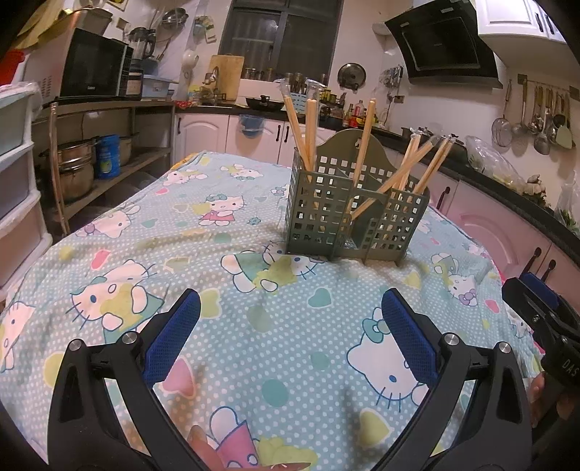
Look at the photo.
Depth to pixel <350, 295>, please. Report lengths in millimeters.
224
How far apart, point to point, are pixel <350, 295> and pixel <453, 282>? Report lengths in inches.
7.8
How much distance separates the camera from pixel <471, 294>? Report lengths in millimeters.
241
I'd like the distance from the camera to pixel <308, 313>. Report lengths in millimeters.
196
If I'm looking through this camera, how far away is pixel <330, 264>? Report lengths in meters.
0.265
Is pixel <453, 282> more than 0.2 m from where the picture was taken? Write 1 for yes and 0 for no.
1
